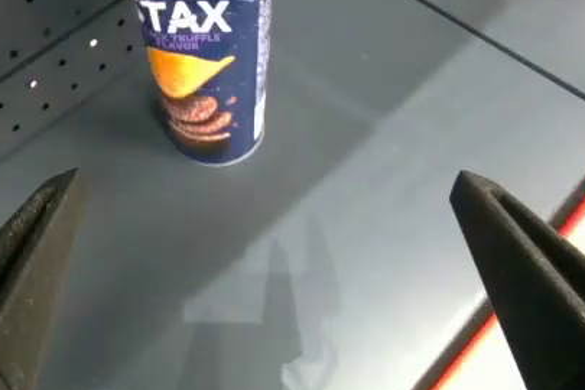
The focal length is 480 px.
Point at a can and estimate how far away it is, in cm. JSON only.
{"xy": [202, 48], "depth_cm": 20.4}
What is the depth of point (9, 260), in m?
0.092
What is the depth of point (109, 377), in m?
0.251
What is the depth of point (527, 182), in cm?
29.4
